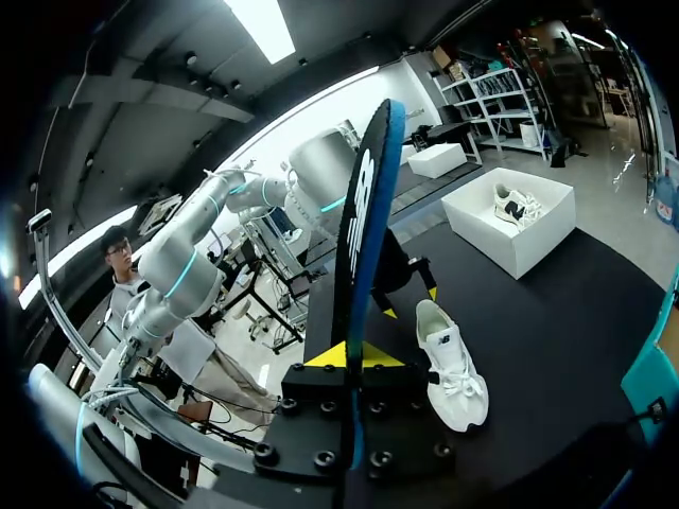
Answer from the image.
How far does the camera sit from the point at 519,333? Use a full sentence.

From the lens, the point at 519,333 is about 36.9 centimetres away.

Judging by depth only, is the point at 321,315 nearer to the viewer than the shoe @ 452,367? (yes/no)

No.

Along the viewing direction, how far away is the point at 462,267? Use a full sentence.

Looking through the camera, the point at 462,267 is about 63.1 centimetres away.

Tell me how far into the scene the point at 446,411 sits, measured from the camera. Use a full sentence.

The camera sees the point at 446,411 at a depth of 29.6 centimetres.

